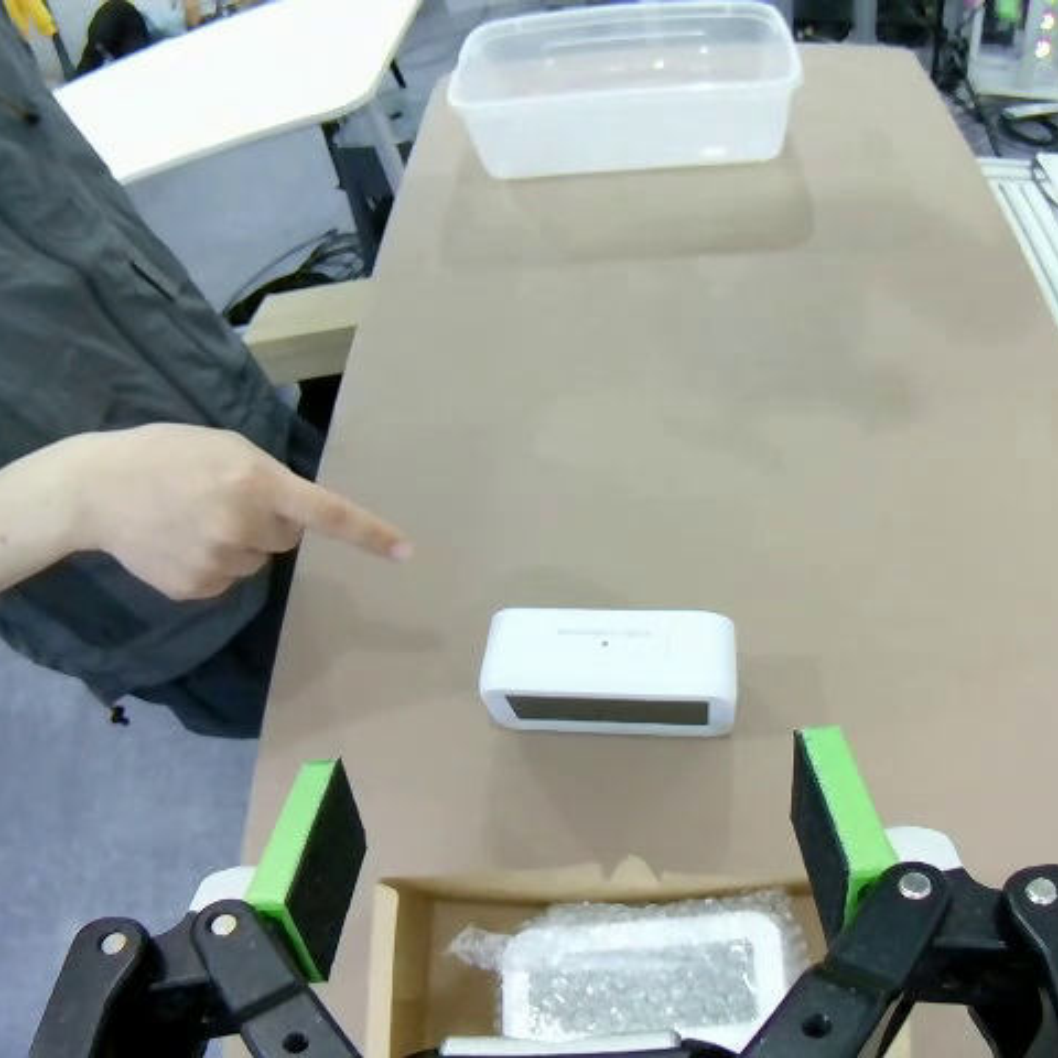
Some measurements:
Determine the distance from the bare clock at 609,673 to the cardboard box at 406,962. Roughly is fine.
About 18 centimeters
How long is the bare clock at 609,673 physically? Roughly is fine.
About 13 centimeters
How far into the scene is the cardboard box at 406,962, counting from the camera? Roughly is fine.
About 35 centimeters
